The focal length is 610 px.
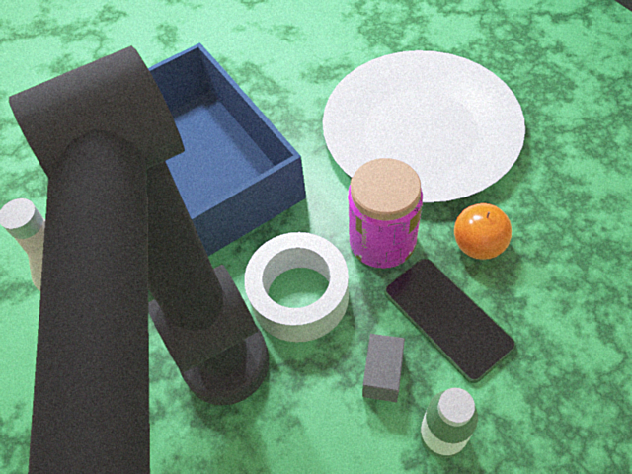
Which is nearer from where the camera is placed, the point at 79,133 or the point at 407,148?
the point at 79,133

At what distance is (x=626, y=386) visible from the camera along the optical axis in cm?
63.6

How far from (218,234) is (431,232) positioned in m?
0.257

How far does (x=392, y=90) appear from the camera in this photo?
867 mm

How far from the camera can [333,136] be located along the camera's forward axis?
809mm

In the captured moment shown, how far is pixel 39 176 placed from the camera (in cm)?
83.1

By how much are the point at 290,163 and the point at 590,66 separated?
0.478 metres

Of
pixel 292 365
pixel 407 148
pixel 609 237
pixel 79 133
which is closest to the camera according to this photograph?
pixel 79 133

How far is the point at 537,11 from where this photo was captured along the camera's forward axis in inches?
37.12

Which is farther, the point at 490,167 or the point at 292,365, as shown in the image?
the point at 490,167

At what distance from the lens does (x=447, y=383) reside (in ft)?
2.129

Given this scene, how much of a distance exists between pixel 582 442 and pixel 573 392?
0.051 metres

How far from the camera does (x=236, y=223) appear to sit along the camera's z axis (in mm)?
734

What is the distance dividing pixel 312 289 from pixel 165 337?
0.228 metres

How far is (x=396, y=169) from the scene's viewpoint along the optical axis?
656 mm

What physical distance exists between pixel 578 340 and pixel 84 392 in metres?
0.549

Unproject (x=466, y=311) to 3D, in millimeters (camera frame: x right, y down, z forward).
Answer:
(168, 83, 682)

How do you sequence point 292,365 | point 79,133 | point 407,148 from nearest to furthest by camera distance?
point 79,133 → point 292,365 → point 407,148

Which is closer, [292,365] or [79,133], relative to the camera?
[79,133]

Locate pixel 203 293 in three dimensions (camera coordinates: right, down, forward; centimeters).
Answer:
(-9.2, 4.7, 50.3)

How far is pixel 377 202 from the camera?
63.5 centimetres

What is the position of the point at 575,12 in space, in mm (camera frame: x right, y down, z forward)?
(396, -343, 937)

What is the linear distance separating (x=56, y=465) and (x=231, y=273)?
0.469m
